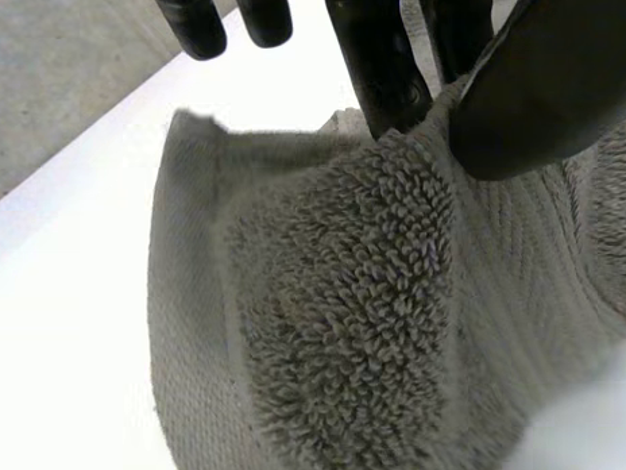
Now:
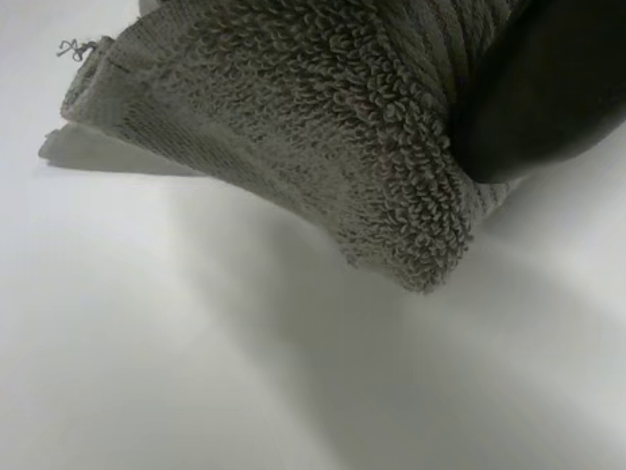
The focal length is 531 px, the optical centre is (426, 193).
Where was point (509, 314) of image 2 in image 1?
out of view
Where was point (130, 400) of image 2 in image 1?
out of view
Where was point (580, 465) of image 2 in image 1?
out of view
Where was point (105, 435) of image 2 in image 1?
out of view
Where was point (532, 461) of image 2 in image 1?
out of view
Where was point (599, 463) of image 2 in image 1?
out of view
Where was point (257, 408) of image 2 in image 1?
out of view
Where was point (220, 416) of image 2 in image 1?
out of view
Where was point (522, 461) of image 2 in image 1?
out of view
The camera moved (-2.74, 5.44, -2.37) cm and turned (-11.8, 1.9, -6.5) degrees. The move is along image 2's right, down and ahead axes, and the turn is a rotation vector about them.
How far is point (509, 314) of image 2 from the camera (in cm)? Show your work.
In image 1: out of view, so can't triangulate
Depth by eye ≈ 22.1 cm
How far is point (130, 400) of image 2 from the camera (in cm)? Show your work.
In image 1: out of view, so can't triangulate
Depth by eye ≈ 24.0 cm
